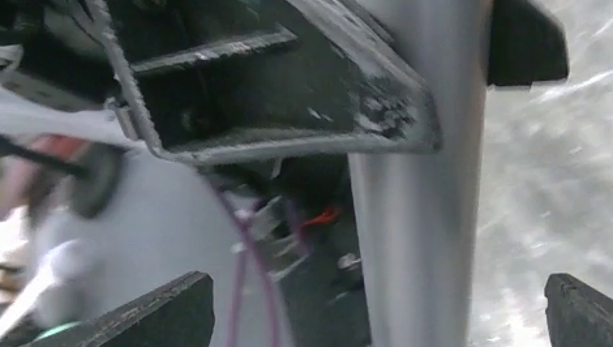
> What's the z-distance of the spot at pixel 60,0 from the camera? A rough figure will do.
Approx. 224 millimetres.
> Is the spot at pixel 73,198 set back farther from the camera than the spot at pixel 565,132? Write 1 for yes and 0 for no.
1
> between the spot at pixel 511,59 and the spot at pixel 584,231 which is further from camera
The spot at pixel 584,231.
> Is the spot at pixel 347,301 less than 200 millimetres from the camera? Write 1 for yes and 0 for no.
0
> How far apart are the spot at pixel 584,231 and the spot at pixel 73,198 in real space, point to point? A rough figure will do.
Approx. 664 millimetres.
